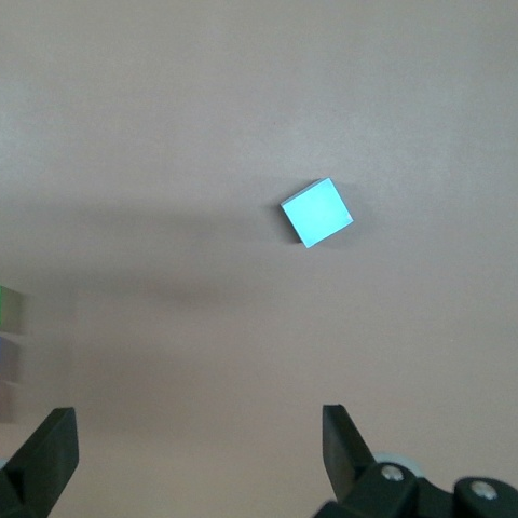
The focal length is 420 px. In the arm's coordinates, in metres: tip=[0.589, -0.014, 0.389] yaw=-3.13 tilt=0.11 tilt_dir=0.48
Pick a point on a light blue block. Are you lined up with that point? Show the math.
Light blue block: at (317, 213)
Going straight down, the gripper lands at: (245, 257)
Gap right in the image ≈ 0.086 m
Gap up in the image ≈ 0.060 m
Image right, in the arm's axes = (cos(yaw), sin(yaw)) = (cos(-3.13), sin(-3.13)) = (-1.000, -0.012)
Image up, in the arm's axes = (-sin(yaw), cos(yaw)) = (0.012, -1.000)
Move = gap right × image right + gap up × image up = 0.086 × (-1.000, -0.012) + 0.060 × (0.012, -1.000) = (-0.085, -0.061) m
Goal = tip + move = (0.589, -0.014) + (-0.085, -0.061) = (0.504, -0.075) m
Length of the move = √((-0.085)² + (-0.061)²) = 0.105 m
Lined up (within 0.02 m)? 0.105 ≥ 0.02, so no
